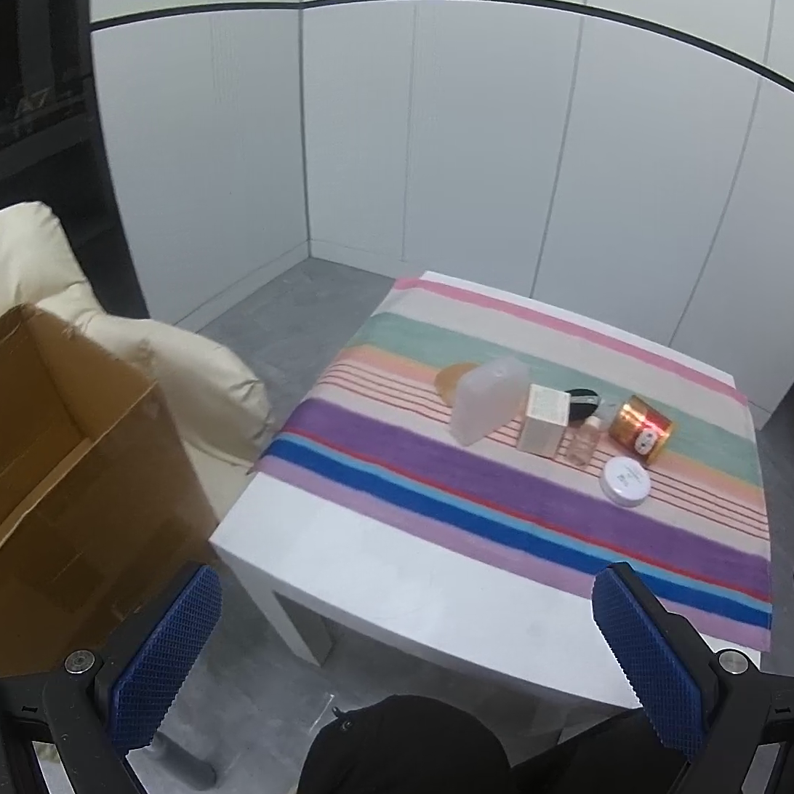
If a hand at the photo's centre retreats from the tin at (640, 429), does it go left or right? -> Left.
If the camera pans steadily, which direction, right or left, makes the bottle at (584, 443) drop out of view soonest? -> Left.
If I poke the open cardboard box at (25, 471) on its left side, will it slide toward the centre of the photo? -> Yes.
